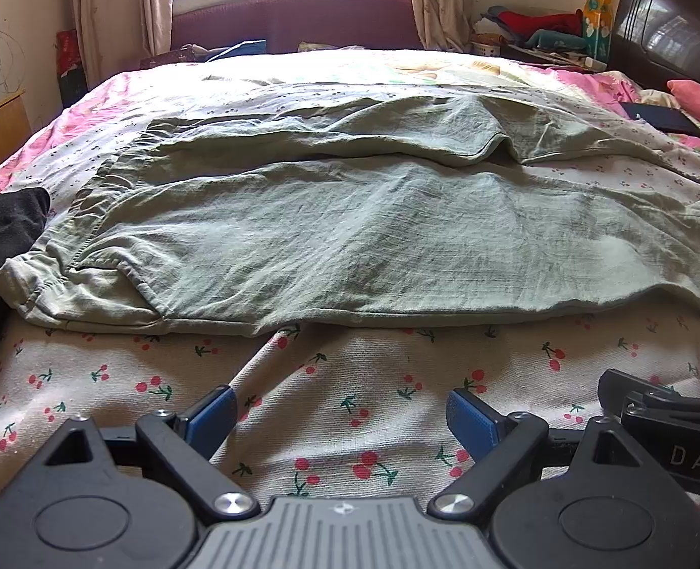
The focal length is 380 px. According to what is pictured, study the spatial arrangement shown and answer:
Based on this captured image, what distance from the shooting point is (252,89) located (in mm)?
561

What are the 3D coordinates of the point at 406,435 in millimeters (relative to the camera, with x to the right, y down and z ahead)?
(24, 64, 149)

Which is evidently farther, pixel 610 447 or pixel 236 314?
pixel 236 314

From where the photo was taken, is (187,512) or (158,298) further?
(158,298)

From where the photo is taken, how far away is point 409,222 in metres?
0.241

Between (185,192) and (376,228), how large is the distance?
0.525 feet

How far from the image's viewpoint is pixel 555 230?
24.1 cm

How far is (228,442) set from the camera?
144 mm

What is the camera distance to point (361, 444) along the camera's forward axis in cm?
14.7

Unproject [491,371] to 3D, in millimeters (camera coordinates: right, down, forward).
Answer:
(70, 43, 174)

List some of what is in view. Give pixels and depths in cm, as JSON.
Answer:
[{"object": "bed", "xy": [339, 398], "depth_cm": 16.2}]

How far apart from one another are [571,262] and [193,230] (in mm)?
256

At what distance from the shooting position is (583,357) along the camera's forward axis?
6.55 inches

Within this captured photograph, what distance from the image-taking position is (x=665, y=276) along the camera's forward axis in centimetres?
20.8

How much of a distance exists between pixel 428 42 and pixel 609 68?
3.268 feet

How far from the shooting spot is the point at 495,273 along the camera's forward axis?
0.208m

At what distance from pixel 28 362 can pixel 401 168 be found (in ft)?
0.993

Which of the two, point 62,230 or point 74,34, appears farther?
point 74,34
